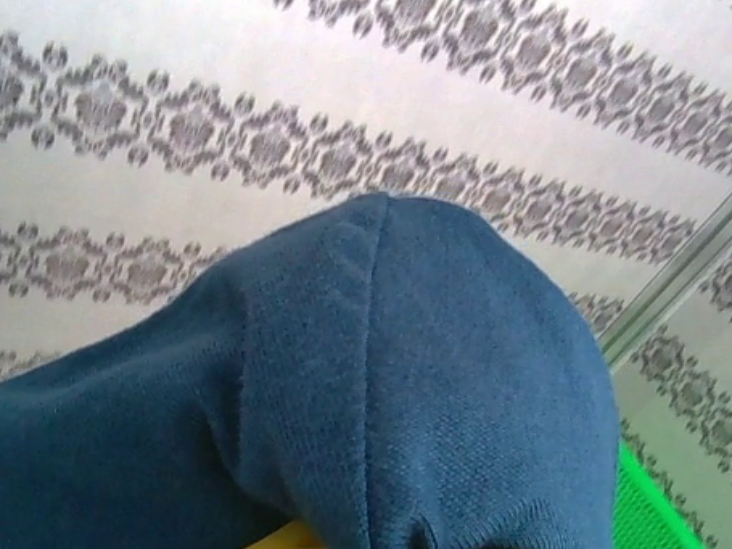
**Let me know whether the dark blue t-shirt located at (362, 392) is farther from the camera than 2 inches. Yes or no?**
yes

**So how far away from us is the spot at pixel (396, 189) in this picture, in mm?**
558 millimeters

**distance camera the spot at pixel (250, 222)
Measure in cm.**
52.6 centimeters

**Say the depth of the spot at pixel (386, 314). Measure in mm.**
76 millimeters

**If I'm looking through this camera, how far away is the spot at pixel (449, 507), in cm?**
6.7 centimeters

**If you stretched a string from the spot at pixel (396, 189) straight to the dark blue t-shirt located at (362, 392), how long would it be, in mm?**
498 millimeters

